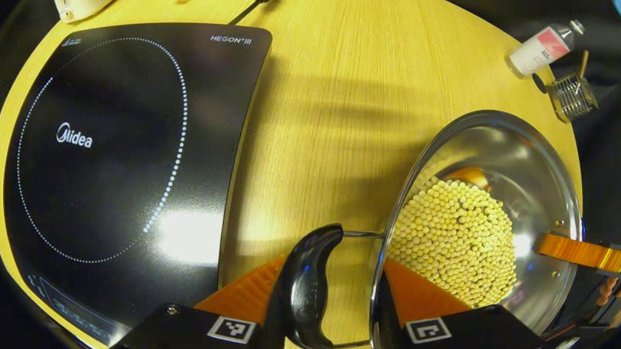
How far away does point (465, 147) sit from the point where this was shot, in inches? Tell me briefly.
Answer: Point (465, 147) has a depth from the camera of 6.5 inches.
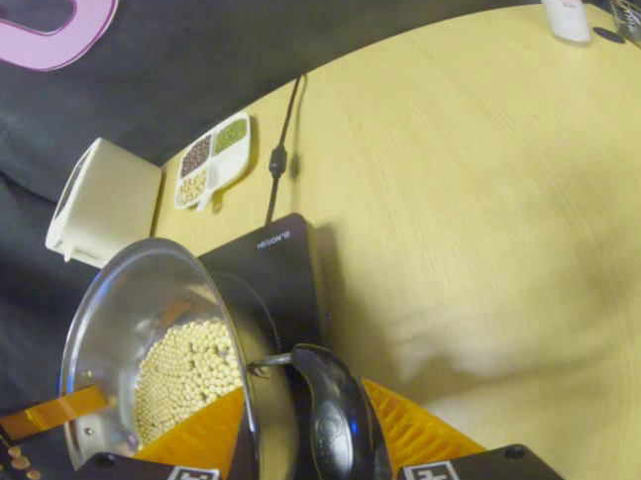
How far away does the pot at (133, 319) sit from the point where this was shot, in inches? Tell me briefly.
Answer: The pot at (133, 319) has a depth from the camera of 10.0 inches.
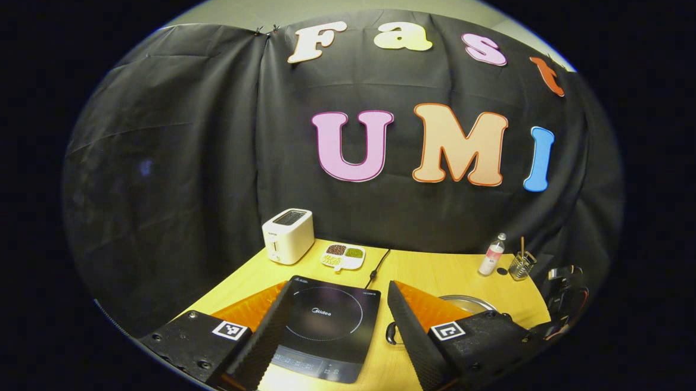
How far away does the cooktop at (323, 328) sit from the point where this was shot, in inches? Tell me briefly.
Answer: The cooktop at (323, 328) has a depth from the camera of 12.4 inches.
